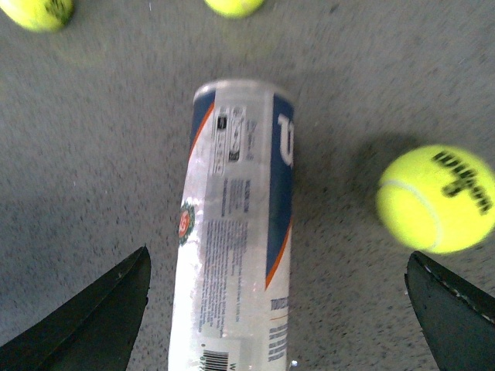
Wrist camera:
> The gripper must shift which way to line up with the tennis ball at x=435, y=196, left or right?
right
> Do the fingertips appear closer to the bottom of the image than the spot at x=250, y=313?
no
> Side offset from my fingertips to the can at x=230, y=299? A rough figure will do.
2 centimeters to the left
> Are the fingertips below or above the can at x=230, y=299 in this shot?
above
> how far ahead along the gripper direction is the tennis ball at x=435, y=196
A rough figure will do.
7 centimeters
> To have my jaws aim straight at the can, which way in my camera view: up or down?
down
